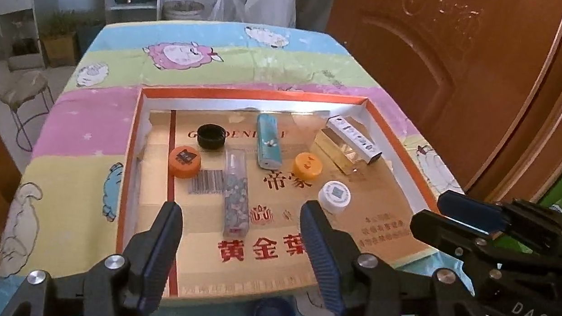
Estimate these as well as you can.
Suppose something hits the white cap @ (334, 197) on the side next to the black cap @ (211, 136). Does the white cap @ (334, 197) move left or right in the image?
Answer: Right.
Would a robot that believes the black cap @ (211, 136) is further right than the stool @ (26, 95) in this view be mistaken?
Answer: No.
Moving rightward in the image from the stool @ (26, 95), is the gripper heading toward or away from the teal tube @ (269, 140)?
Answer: Toward.
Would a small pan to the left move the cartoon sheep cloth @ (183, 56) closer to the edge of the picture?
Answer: No.
